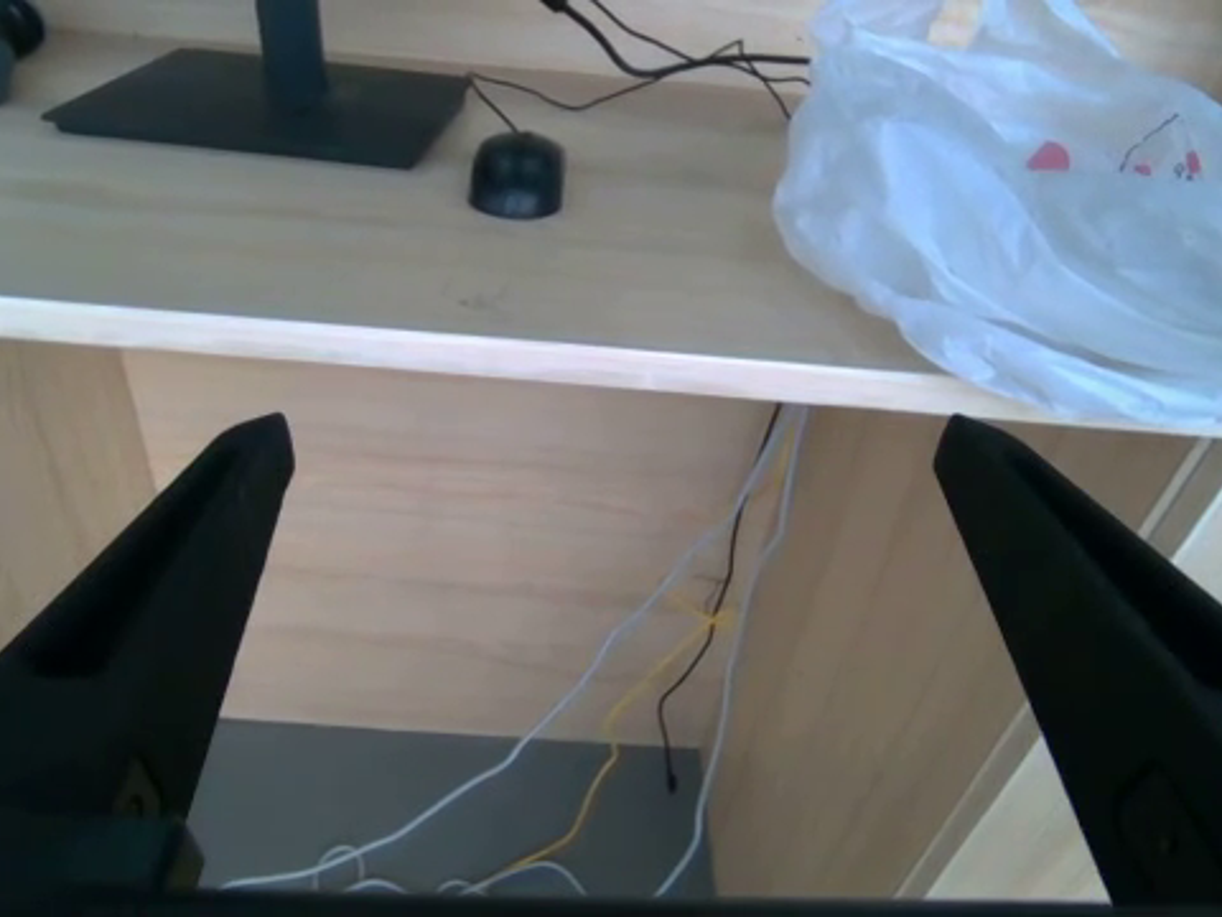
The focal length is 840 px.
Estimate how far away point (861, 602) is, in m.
0.71
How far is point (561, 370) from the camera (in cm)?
35.6
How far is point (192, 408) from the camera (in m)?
0.91
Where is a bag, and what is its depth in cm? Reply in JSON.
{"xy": [1106, 253], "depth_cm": 27.6}
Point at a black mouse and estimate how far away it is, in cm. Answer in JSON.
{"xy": [518, 179], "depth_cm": 44.1}
